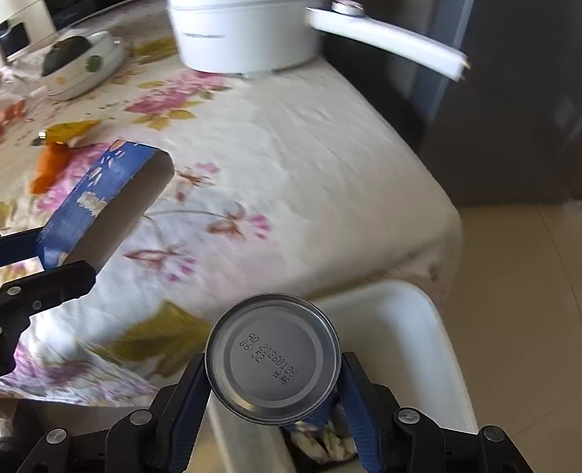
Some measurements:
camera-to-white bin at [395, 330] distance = 0.31 meters
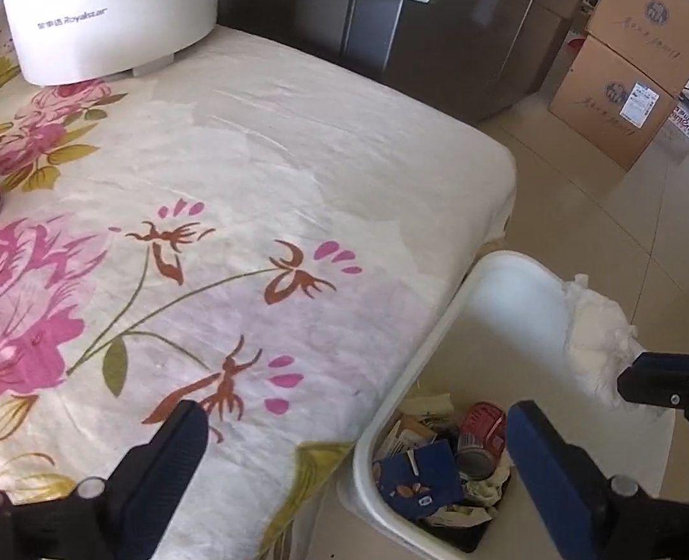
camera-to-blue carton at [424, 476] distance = 0.36 meters
